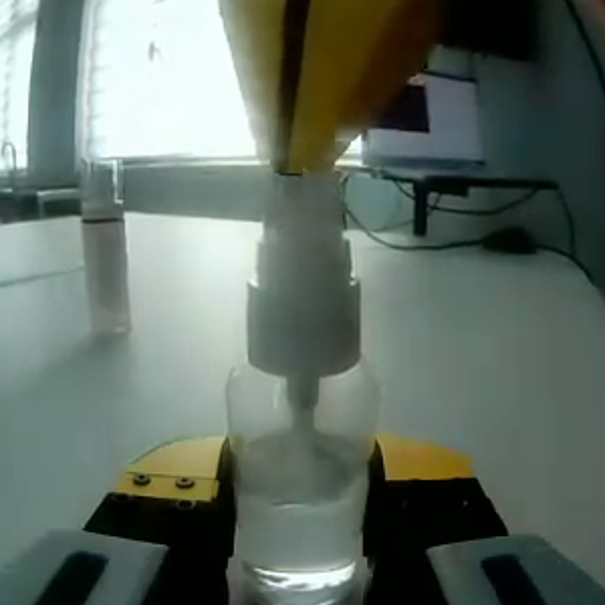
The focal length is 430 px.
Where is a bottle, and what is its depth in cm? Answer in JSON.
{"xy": [303, 396], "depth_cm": 7.9}
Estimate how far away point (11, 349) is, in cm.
24.1
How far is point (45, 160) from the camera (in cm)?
221.8
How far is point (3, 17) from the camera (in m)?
2.572
